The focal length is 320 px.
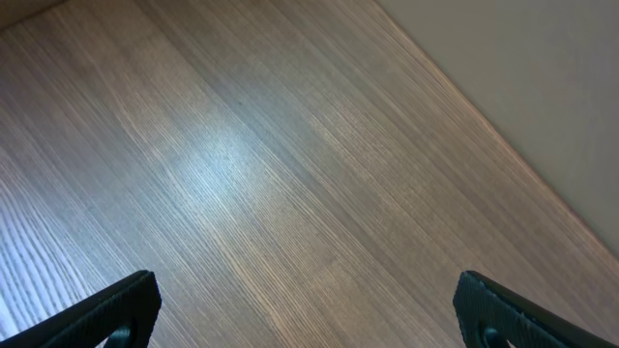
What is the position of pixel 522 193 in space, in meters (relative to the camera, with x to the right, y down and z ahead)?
(0.279, 0.025, 0.410)

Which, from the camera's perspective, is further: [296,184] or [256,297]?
[296,184]

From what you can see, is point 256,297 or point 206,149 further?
point 206,149

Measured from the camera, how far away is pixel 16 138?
358 mm

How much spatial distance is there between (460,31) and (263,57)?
254 millimetres

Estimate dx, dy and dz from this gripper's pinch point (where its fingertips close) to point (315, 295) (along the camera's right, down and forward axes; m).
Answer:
(0.007, 0.099, 0.252)

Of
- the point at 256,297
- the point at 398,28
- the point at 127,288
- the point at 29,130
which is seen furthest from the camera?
the point at 398,28

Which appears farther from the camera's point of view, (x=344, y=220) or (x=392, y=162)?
(x=392, y=162)

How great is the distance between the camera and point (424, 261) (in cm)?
37.1

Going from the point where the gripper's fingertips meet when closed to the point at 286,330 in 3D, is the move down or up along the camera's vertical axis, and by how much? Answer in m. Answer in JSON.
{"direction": "down", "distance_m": 0.132}

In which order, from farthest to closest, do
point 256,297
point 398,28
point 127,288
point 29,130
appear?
1. point 398,28
2. point 29,130
3. point 256,297
4. point 127,288

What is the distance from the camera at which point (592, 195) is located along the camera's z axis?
1.239 ft

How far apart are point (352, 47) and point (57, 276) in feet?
1.468

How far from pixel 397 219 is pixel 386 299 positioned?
9.2cm

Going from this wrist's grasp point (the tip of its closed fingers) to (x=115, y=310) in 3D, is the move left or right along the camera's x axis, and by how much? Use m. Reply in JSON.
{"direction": "left", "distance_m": 0.046}

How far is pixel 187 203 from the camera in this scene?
35.9 cm

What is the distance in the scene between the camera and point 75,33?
40.2 centimetres

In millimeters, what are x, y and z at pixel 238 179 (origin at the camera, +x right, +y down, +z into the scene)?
(-85, 5, 373)

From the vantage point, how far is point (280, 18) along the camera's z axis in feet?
1.452

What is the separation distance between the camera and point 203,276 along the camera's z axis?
13.37 inches

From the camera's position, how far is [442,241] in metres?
0.380

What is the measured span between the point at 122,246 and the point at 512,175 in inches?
19.11

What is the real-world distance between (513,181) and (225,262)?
0.378 metres

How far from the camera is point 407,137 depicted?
41.3 cm

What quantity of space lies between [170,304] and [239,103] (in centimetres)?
24.5

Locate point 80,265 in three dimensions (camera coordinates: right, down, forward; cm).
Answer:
(-24.3, 9.6, 32.9)

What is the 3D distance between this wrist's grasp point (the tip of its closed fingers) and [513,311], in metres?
0.053
